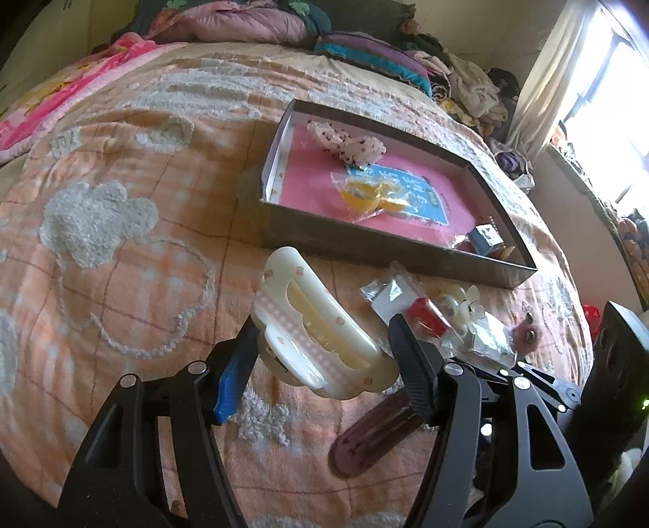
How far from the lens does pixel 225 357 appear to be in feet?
0.264

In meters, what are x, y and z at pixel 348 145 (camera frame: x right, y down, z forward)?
(0.024, -0.113, 0.231)

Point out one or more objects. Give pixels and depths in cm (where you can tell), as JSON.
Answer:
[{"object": "bag", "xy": [373, 195], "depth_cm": 22.0}, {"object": "dark box", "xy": [365, 247], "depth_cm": 17.2}, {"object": "small blue box", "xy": [484, 240], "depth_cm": 23.0}, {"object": "curtained window", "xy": [587, 101]}, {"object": "peach bedspread", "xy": [121, 243], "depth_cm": 13.4}, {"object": "scrunchie", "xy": [345, 140], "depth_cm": 23.7}]

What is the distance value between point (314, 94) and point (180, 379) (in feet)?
1.664

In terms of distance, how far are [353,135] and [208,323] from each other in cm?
29.8

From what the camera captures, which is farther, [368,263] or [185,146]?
[185,146]

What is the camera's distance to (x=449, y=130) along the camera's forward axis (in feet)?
1.967

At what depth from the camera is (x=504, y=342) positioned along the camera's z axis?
0.193 metres

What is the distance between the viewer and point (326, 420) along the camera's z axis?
0.396 feet

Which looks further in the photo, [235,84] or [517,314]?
[235,84]

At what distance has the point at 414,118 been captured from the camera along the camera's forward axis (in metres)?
0.544

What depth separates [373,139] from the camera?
222 millimetres

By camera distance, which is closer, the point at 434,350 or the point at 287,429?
the point at 434,350

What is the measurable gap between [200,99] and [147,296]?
32.6 centimetres

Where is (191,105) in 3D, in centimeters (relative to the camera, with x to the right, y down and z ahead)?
(-19.1, -22.0, 27.3)

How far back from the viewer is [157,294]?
12.6cm

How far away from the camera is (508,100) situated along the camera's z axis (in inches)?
48.97

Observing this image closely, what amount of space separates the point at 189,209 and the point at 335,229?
0.114m
